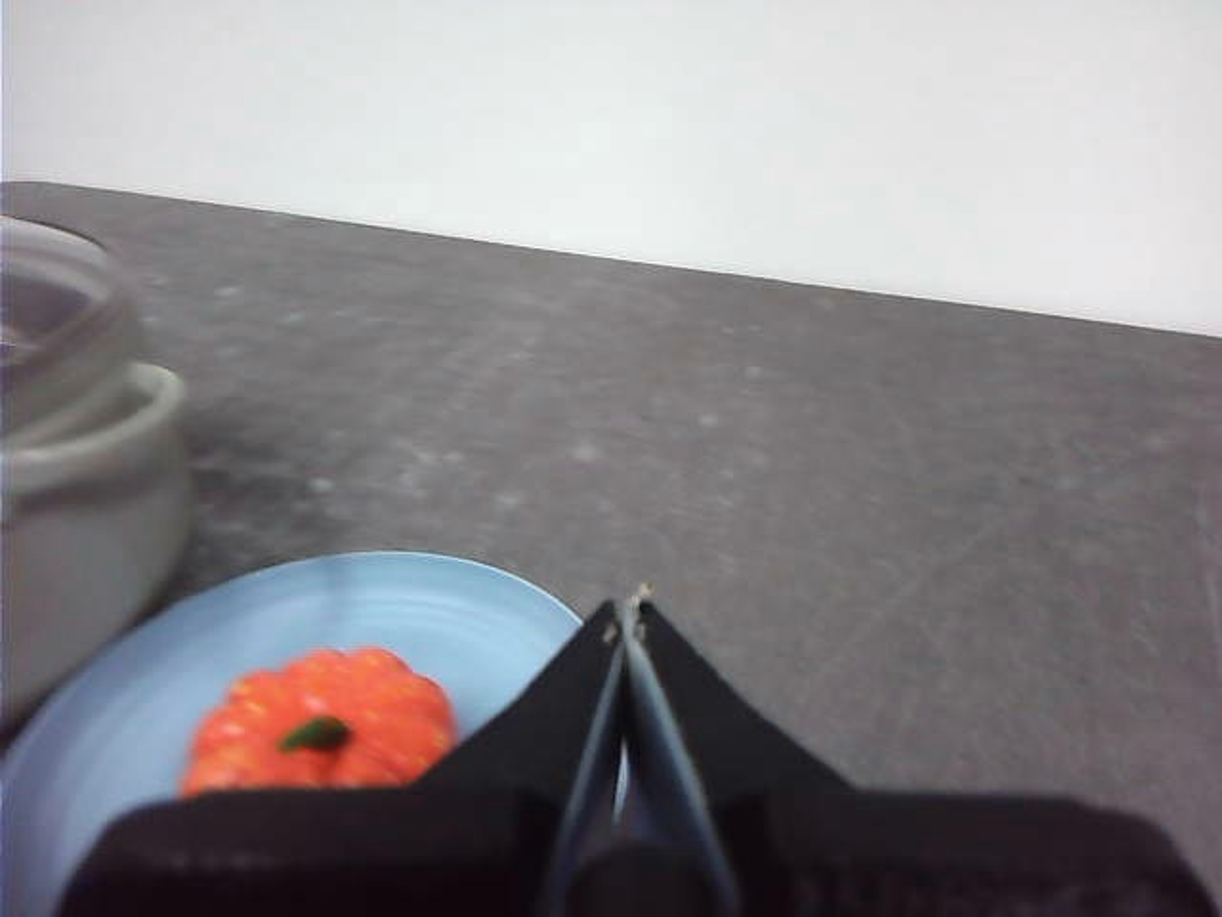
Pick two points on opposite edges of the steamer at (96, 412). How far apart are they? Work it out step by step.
True span: about 16.7 cm
Opposite edges: (96, 243), (96, 650)
Span in pixels = 650 - 243 = 407 px
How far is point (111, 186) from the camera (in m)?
0.905
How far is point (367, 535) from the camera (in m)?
0.425
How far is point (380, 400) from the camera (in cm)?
54.4
